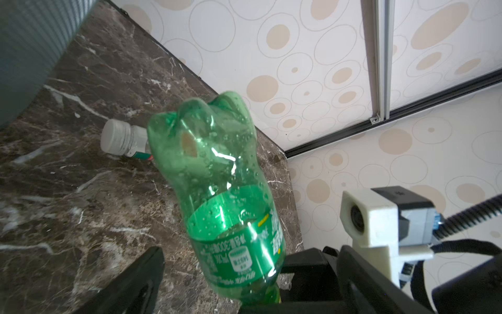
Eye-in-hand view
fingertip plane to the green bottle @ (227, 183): 1.5 centimeters
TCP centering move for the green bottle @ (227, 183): left: 1.1 centimeters, up: 3.4 centimeters
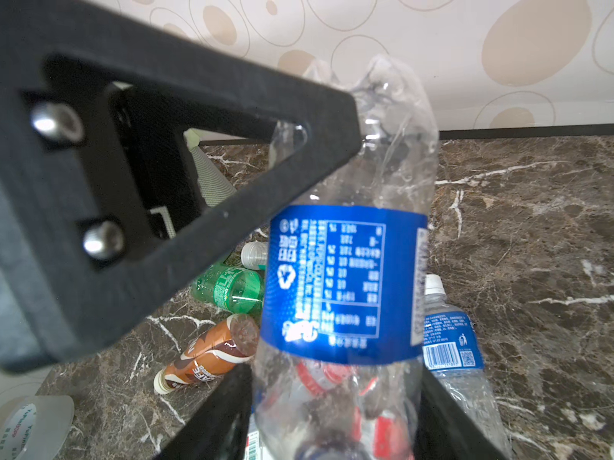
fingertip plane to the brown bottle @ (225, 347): 15.8 centimeters
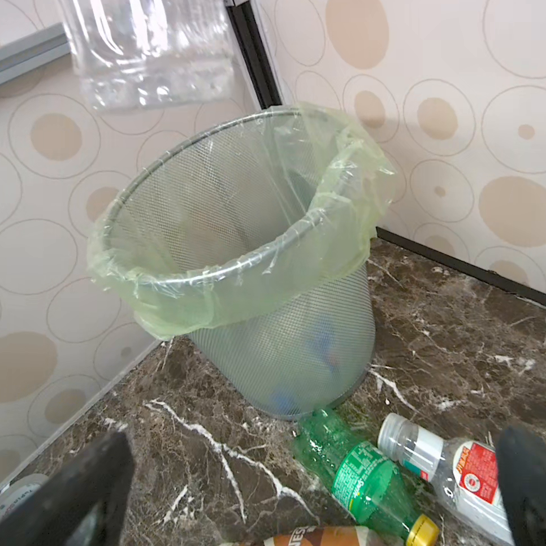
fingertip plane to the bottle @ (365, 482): 16.1 centimeters
